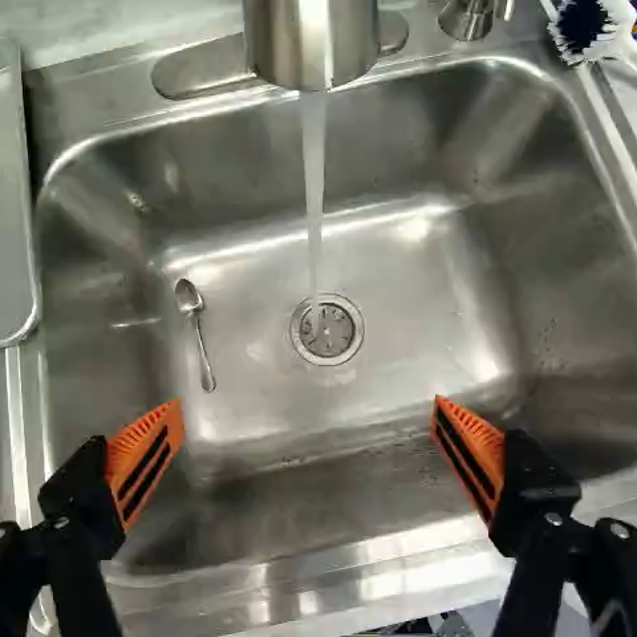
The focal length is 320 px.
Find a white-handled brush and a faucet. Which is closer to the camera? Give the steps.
White-handled brush: at (591, 29), depth: about 27.1 cm
Faucet: at (305, 45), depth: about 10.7 cm
Comparison: 10.7 < 27.1
Answer: faucet
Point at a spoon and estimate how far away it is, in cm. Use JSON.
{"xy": [190, 301], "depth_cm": 48.1}
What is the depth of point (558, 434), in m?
0.363
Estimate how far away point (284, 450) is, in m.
0.455
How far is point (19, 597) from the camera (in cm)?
9.9
